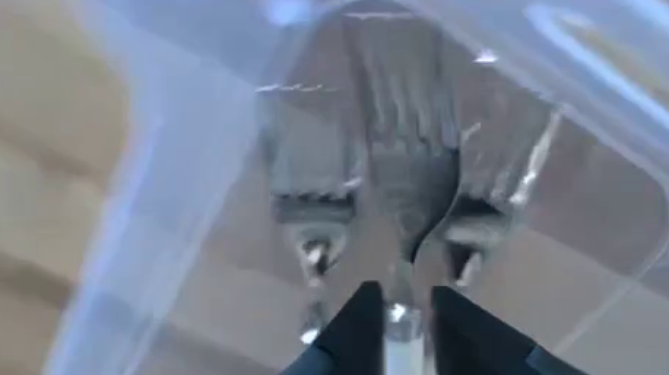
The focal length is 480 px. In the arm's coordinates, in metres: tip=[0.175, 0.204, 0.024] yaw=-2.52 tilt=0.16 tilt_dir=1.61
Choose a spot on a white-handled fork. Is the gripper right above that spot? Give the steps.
White-handled fork: pixel (399, 133)
Spot straight below the gripper: (418, 234)
Gap right in the picture ≈ -0.006 m
Gap up in the picture ≈ 0.030 m
Picture right, in the arm's axes = (cos(yaw), sin(yaw)) = (cos(-2.52), sin(-2.52)) = (-0.813, -0.582)
Picture up, in the arm's axes = (-sin(yaw), cos(yaw)) = (0.582, -0.813)
Move = gap right * picture right + gap up * picture up = -0.006 * (-0.813, -0.582) + 0.030 * (0.582, -0.813) = (0.022, -0.021) m
Target = tip + move = (0.175, 0.204) + (0.022, -0.021) = (0.197, 0.183) m
Length of the move = sqrt(0.022^2 + (-0.021)^2) = 0.030 m
Lined up (within 0.02 m)? 0.030 >= 0.02, so no
